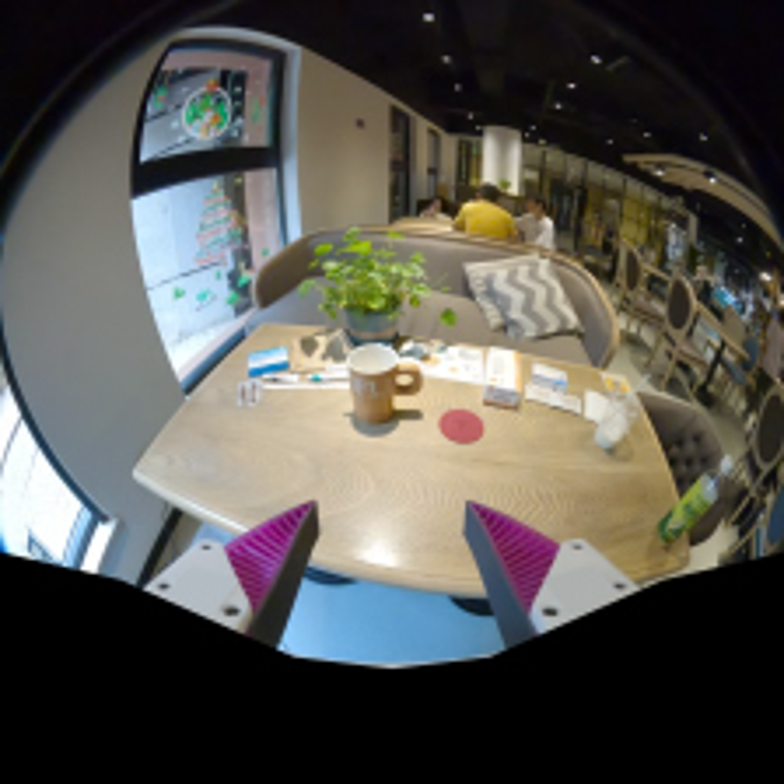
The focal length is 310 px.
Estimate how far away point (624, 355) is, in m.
2.276
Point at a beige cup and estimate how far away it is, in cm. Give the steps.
Location: (372, 369)
Edges: (381, 343), (391, 419)
Apparent size = sqrt((391 - 381)^2 + (419 - 343)^2) = 77 px
Real size ≈ 14.6 cm
Distance from the camera = focal length * real size / apparent size = 310 * 14.6 / 77 = 58.8 cm
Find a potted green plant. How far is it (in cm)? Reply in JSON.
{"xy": [365, 281], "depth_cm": 66.2}
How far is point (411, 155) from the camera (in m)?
3.583
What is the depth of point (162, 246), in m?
0.900
